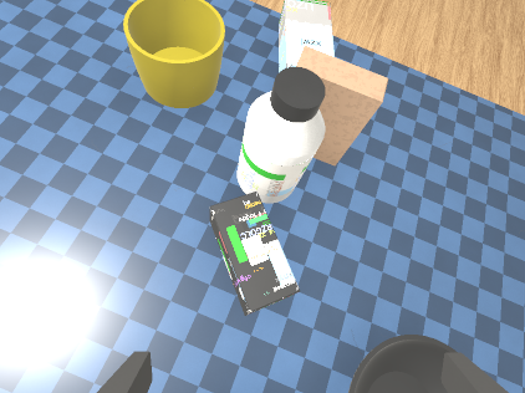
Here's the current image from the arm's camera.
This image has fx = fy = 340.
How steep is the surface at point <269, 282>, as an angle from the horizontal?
0 degrees
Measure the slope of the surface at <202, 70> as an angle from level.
88 degrees
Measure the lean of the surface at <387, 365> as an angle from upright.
45 degrees
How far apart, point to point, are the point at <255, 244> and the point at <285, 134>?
7.9 cm
